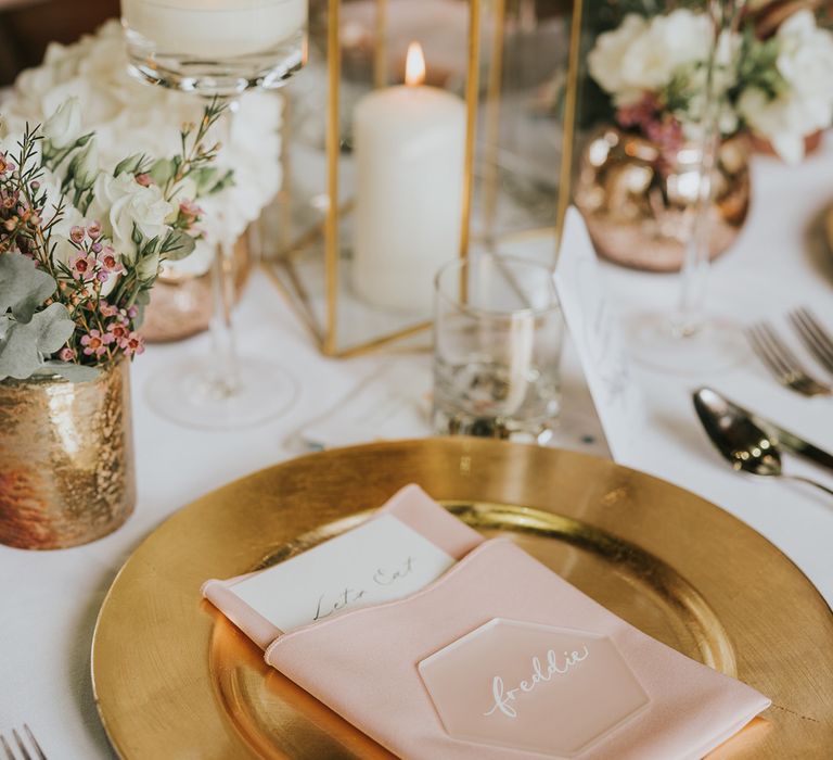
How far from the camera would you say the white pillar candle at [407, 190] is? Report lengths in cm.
It's about 99.9cm away.
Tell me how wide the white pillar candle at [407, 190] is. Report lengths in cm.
About 6.1cm.
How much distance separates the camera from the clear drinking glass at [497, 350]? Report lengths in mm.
882mm.
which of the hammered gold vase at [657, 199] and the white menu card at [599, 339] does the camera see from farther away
The hammered gold vase sits farther back.
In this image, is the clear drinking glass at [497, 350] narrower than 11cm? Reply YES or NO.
YES.
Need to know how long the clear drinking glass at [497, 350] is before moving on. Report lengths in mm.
It measures roughly 94mm.
